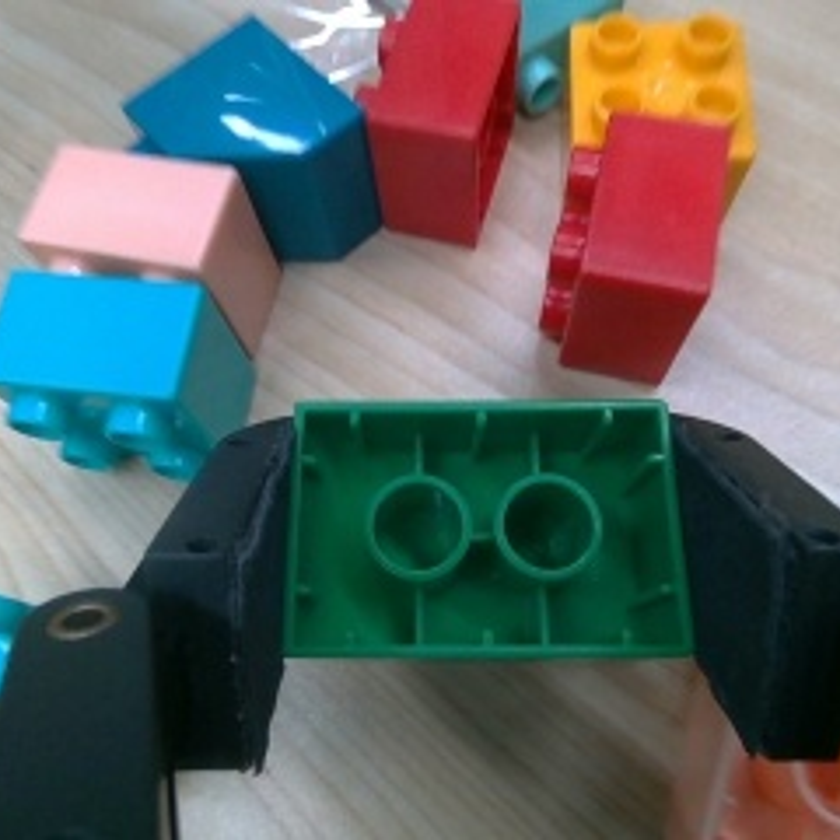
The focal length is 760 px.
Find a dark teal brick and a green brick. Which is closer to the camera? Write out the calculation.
Dark teal brick: pixel (260, 141), depth: about 12.3 cm
Green brick: pixel (481, 533), depth: about 8.1 cm
Compare the depths: 8.1 < 12.3
Answer: green brick
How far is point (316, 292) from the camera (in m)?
0.15
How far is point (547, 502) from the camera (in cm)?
8.2
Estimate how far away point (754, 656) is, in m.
0.07
